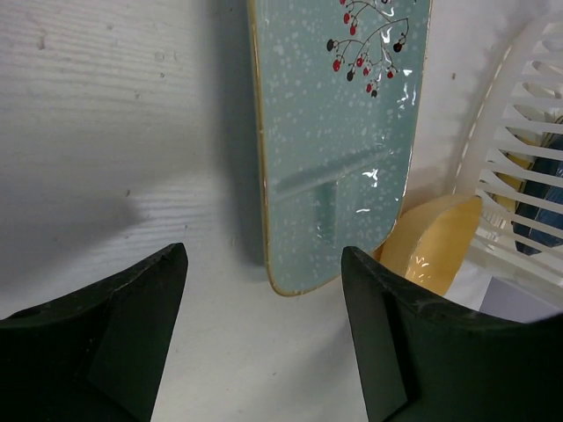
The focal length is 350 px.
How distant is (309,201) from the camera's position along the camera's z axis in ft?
0.74

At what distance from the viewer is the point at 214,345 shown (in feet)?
0.73

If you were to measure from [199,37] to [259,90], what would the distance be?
1.38 inches

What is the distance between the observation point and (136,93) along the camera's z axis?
142 mm

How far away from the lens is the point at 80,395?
73 mm

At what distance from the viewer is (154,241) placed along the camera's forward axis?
170mm

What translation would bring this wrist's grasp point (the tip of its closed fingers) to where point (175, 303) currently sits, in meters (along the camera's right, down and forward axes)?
(-0.034, 0.018, -0.014)

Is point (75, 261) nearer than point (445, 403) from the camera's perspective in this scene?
No

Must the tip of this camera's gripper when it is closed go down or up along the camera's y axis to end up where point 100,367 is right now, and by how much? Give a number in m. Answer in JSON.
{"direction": "down", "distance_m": 0.019}

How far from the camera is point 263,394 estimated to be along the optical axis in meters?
0.28

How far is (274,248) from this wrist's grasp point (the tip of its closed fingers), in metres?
0.06

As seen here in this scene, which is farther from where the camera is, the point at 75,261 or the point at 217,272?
the point at 217,272

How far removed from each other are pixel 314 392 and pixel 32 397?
31.8cm

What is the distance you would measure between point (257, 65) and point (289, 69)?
3.1 centimetres

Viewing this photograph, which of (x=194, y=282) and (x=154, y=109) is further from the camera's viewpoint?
(x=194, y=282)

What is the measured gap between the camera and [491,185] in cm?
33.8

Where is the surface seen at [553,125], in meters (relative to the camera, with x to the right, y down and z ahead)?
(0.239, -0.076, 0.293)

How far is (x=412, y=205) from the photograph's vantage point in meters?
0.33

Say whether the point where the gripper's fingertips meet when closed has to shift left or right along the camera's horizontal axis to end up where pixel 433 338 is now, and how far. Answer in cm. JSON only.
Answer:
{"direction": "right", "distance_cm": 3.4}

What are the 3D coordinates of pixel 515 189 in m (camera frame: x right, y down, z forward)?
(0.232, -0.024, 0.330)

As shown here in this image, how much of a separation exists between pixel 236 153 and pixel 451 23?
22.3 centimetres

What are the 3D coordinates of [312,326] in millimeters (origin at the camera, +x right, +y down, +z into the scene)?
(32, 95, 291)

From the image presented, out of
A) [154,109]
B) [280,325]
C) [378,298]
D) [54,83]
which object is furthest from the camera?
[280,325]

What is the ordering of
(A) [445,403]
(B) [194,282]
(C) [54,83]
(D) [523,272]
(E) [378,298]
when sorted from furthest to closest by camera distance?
(D) [523,272] → (B) [194,282] → (C) [54,83] → (E) [378,298] → (A) [445,403]

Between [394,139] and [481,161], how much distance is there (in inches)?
6.31

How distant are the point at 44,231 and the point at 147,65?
79 mm

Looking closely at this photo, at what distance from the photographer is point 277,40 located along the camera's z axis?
6.56 inches
